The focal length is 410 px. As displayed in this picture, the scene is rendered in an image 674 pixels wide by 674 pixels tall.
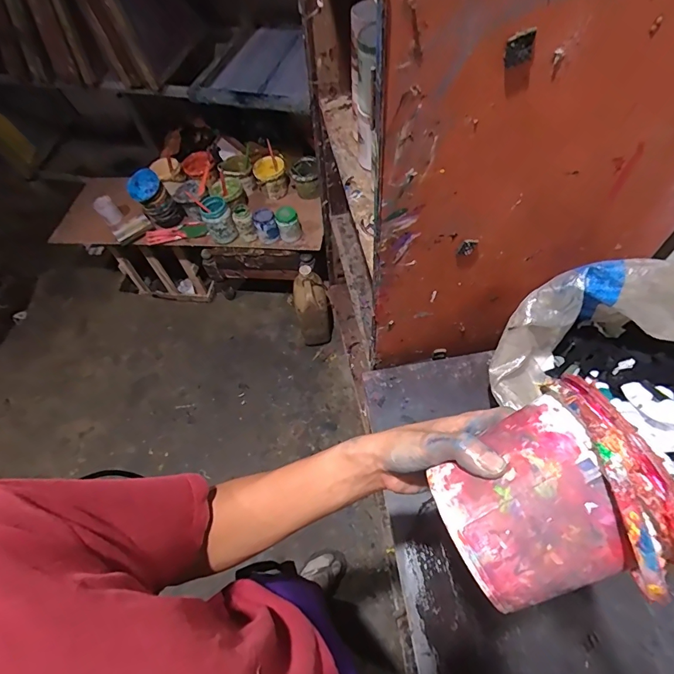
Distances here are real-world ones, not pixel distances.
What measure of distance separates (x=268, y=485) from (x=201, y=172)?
1689mm

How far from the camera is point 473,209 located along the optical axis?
558 mm

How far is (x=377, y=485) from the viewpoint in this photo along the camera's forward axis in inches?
14.26

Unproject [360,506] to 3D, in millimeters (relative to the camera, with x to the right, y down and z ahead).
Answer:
(82, 587, 1439)

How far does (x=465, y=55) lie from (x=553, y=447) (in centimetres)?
36.1

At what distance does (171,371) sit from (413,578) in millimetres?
1503

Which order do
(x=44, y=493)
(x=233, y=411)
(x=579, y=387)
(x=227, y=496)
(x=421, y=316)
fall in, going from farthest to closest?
(x=233, y=411), (x=421, y=316), (x=227, y=496), (x=579, y=387), (x=44, y=493)

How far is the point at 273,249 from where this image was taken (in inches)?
64.99

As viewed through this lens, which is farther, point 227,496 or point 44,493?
point 227,496

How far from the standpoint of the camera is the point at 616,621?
1.929ft

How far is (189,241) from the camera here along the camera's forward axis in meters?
1.761

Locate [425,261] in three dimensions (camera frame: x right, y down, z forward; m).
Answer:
(0.135, -0.116, 0.633)

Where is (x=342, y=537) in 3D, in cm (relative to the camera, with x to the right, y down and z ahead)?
(1.9, 67.4, 139.2)

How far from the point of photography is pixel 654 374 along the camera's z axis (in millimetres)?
677

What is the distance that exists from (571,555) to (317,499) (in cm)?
20.5

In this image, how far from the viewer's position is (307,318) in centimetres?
163.6

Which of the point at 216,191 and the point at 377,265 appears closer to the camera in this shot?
the point at 377,265

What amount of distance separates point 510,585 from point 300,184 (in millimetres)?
1622

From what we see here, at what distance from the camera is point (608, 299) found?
1.981 feet

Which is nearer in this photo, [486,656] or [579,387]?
[579,387]

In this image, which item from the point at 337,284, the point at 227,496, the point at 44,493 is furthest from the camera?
the point at 337,284

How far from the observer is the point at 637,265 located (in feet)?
1.914

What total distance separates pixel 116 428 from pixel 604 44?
6.355 ft
